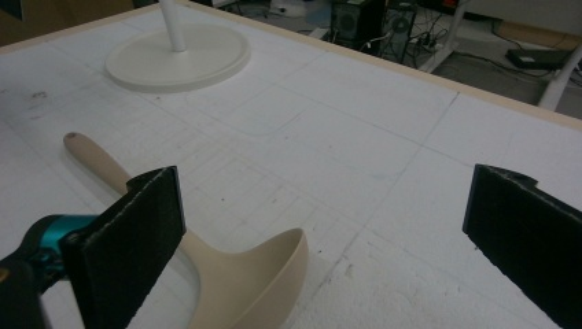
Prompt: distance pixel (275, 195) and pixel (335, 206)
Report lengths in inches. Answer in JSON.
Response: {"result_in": 2.1}

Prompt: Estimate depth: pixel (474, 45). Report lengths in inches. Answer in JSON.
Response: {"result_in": 79.9}

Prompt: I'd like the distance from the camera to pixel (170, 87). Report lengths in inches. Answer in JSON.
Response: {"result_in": 14.9}

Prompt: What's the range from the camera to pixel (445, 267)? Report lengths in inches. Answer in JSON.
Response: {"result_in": 8.4}

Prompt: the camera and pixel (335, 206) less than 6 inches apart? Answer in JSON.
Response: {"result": false}

